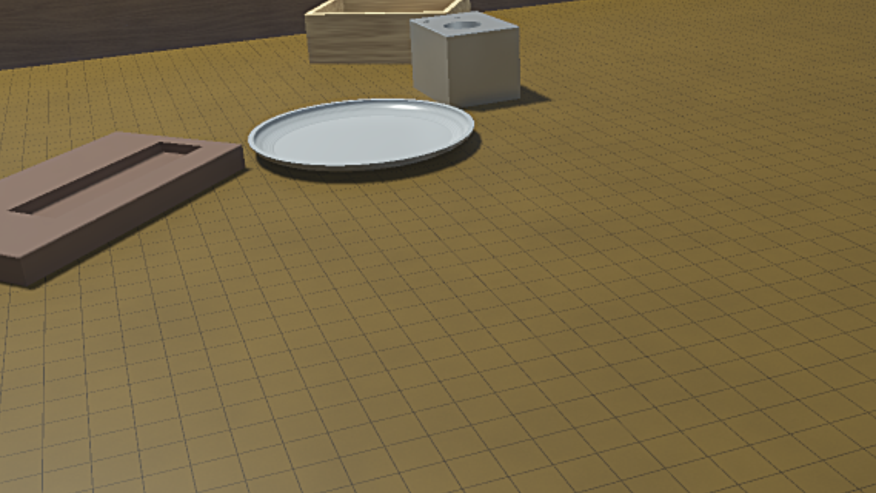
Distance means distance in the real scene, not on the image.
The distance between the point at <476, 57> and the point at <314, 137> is 14.2 cm.
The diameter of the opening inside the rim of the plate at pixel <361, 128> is 14.7 cm.
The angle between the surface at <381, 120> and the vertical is 89 deg.
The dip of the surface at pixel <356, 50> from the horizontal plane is 90 deg.
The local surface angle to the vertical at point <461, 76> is 0 deg.
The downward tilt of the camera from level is 24 deg.
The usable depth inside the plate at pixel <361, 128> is 0.8 cm.
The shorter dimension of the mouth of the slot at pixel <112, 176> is 3.6 cm.
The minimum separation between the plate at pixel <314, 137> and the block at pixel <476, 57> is 2.2 cm.
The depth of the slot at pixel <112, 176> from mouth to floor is 0.7 cm.
